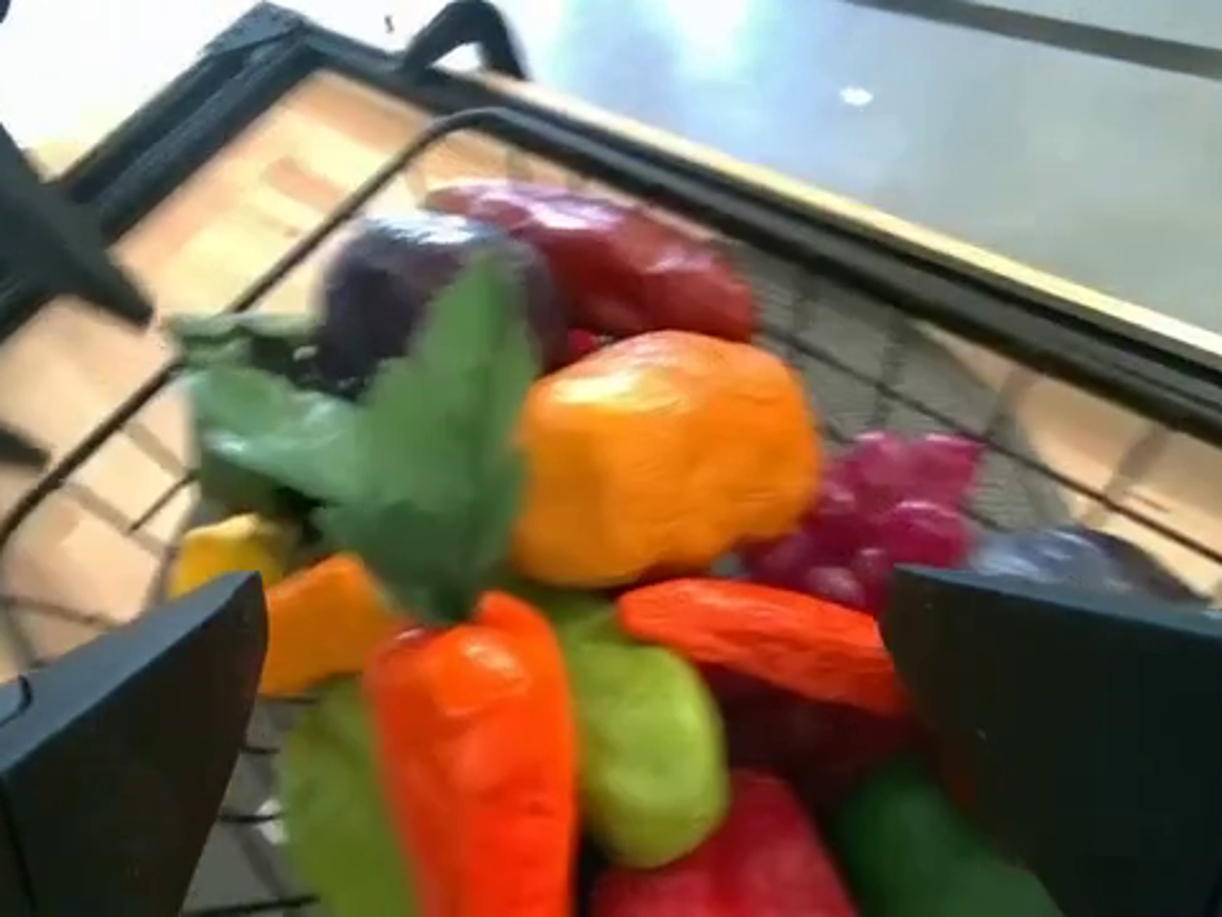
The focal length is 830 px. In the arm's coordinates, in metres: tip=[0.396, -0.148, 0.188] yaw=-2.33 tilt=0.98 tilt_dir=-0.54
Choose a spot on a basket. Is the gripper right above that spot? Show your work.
Basket: at (920, 360)
Spot straight below the gripper: (664, 743)
Offset right in the picture ≈ 0.103 m
Offset up in the picture ≈ 0.168 m
Picture right, in the arm's axes = (cos(yaw), sin(yaw)) = (cos(-2.33), sin(-2.33)) = (-0.688, -0.725)
Picture up, in the arm's axes = (-sin(yaw), cos(yaw)) = (0.725, -0.688)
Move = offset right × picture right + offset up × picture up = 0.103 × (-0.688, -0.725) + 0.168 × (0.725, -0.688) = (0.051, -0.190) m
New position = tip + move = (0.396, -0.148) + (0.051, -0.190) = (0.447, -0.338) m
Length of the move = √(0.051² + (-0.190)²) = 0.197 m
Lined up (within 0.02 m)? 0.197 ≥ 0.02, so no
